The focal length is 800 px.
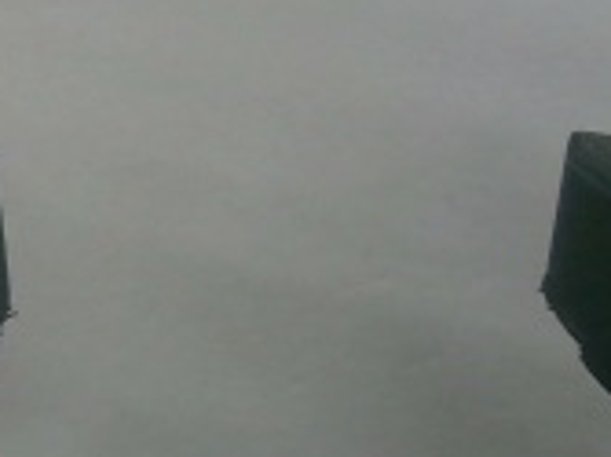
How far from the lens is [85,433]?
12.3 cm

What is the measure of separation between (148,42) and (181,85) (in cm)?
1.3

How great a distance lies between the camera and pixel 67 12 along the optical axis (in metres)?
0.157

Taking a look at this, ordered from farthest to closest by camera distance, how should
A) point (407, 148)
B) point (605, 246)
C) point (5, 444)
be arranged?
1. point (407, 148)
2. point (5, 444)
3. point (605, 246)

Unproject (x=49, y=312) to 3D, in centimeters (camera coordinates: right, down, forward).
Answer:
(-4.3, 1.4, 13.0)

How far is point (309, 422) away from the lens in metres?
0.124

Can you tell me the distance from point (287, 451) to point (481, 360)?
0.110 ft

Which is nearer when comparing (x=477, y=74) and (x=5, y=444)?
(x=5, y=444)

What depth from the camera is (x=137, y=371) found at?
4.99 inches

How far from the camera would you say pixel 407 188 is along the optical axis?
0.463ft

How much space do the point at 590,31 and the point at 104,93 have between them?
94mm

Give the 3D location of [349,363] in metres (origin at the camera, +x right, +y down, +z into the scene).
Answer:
(0.007, 0.021, 0.128)

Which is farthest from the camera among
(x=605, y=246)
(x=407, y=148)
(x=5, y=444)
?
(x=407, y=148)

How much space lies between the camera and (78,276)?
13.3 cm

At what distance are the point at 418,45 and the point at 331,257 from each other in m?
0.047

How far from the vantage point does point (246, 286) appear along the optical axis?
13.3 centimetres

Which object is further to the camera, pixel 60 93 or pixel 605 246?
pixel 60 93

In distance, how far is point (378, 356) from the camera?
0.129 m

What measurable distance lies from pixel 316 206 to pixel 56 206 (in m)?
0.046

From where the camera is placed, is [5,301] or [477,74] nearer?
[5,301]

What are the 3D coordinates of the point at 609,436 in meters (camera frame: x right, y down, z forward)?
(0.044, 0.031, 0.124)

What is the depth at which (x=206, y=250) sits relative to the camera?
136mm
